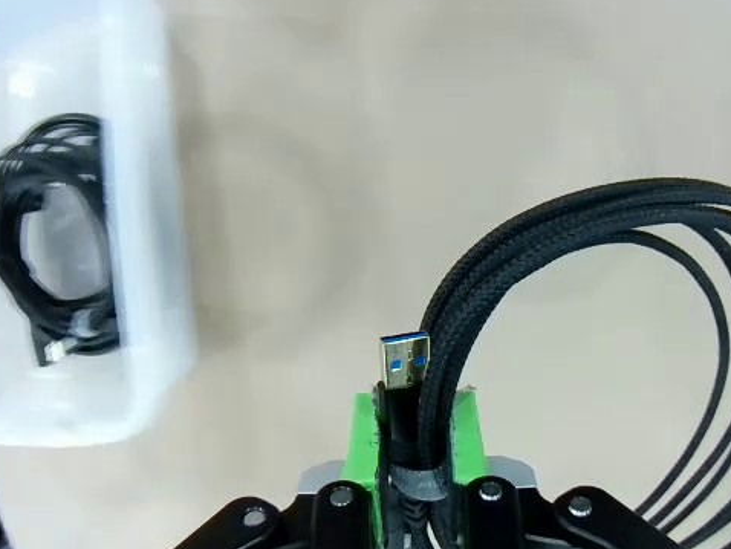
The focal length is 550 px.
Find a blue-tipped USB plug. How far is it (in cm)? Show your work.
Position in the image: (404, 360)
Opposite edges: (383, 360), (428, 360)
Apparent span = 428 - 383 = 45 px
Physical span: about 1.1 cm
Depth = focal length * physical span / apparent span = 550 * 1.1 / 45 = 13.4 cm
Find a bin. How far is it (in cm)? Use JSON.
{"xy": [130, 115], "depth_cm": 28.2}
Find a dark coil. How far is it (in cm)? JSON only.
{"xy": [43, 245], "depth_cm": 38.2}
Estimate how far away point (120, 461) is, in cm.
39.8
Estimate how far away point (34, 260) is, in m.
0.384
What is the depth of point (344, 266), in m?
0.379
